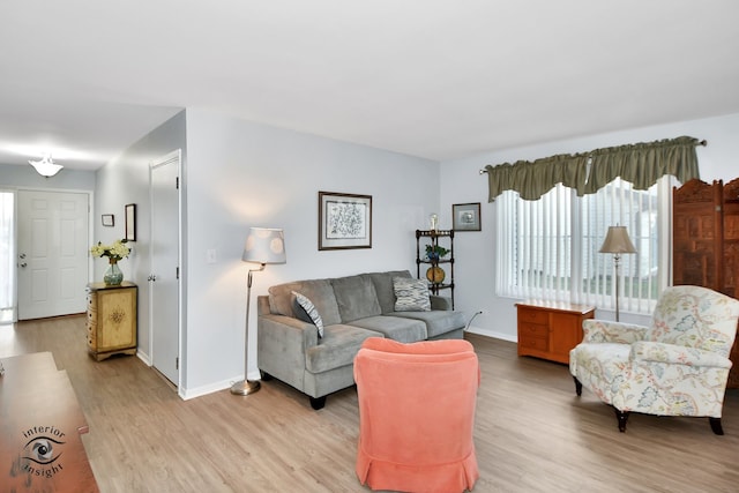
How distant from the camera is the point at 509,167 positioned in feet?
16.6

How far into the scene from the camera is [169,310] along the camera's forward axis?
12.3 feet

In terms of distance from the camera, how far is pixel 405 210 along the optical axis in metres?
5.37

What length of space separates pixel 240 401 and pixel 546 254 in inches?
148

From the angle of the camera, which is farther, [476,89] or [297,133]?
[297,133]

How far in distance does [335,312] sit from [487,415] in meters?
1.73

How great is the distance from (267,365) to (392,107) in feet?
8.37

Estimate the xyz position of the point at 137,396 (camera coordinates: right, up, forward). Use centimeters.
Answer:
(-199, -129, 341)

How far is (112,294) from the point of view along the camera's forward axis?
174 inches

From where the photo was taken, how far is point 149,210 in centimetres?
418

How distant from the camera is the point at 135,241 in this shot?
15.4 feet

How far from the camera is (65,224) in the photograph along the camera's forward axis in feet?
21.5

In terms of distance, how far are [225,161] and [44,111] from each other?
160cm

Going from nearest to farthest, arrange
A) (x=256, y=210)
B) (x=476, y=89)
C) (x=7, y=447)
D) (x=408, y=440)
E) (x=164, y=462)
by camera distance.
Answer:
(x=7, y=447) → (x=408, y=440) → (x=164, y=462) → (x=476, y=89) → (x=256, y=210)

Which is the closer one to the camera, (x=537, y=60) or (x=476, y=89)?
(x=537, y=60)

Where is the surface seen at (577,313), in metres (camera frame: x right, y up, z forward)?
(2.10, -0.68, 4.01)

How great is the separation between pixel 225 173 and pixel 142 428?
212 centimetres

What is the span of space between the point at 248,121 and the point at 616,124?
11.7 feet

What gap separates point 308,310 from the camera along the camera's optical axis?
11.2ft

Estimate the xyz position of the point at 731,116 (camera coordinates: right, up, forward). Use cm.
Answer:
(332, 120, 364)

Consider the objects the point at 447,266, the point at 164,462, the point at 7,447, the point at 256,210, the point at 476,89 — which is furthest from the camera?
the point at 447,266

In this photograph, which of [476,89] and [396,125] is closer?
[476,89]

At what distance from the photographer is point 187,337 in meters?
3.39
